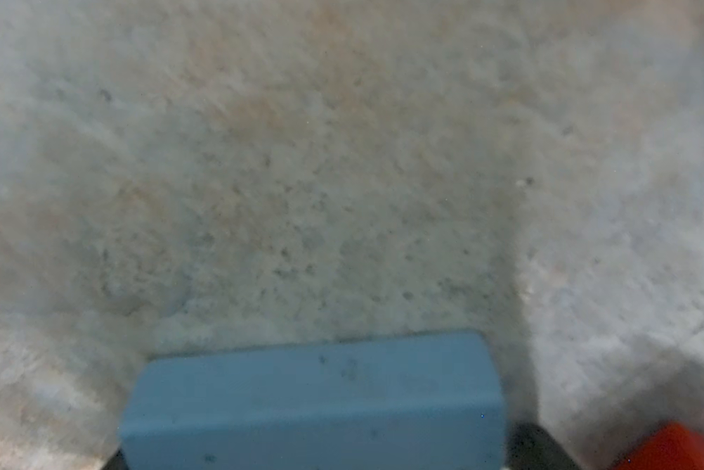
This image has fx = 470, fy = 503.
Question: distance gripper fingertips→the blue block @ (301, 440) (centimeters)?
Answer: Roughly 2.5cm

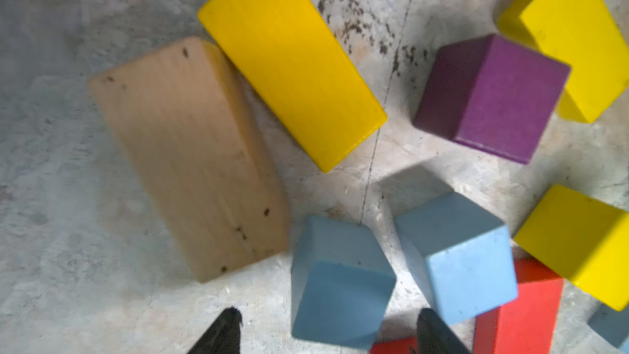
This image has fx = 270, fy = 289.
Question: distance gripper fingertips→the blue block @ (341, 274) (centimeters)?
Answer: Roughly 2.0cm

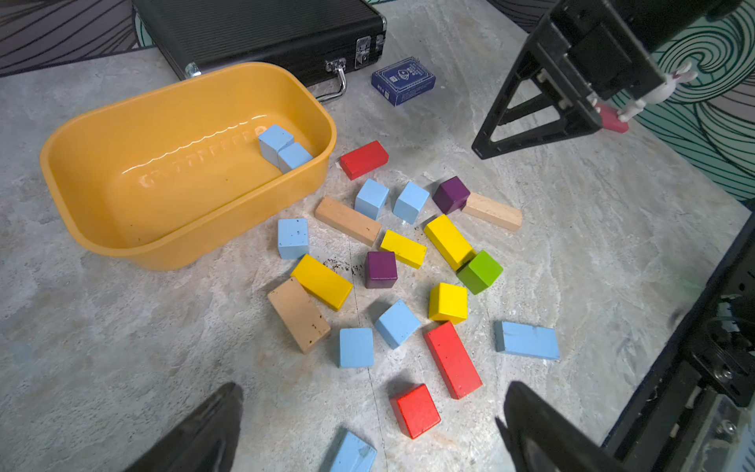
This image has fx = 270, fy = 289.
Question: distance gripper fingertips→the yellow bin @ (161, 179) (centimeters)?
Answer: Roughly 33.7cm

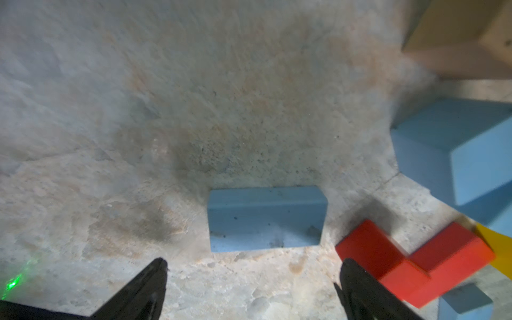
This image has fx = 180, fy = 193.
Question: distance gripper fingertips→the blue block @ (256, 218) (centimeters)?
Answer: Roughly 2.5cm

